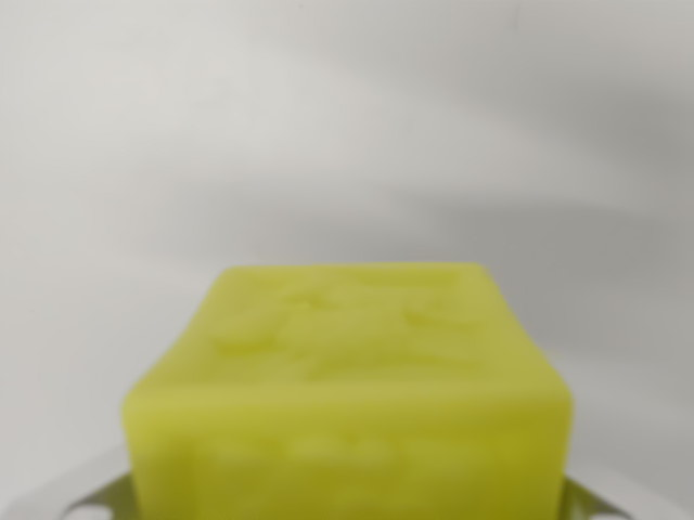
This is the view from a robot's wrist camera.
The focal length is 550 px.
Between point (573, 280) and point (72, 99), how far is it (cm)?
Just about 19.9 centimetres.
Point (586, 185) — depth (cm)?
20.6 centimetres.
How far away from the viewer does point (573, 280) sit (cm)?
21.7 centimetres from the camera.
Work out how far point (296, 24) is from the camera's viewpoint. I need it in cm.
Its depth is about 19.1 centimetres.
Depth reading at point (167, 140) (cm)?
The camera is 20.3 centimetres from point (167, 140).
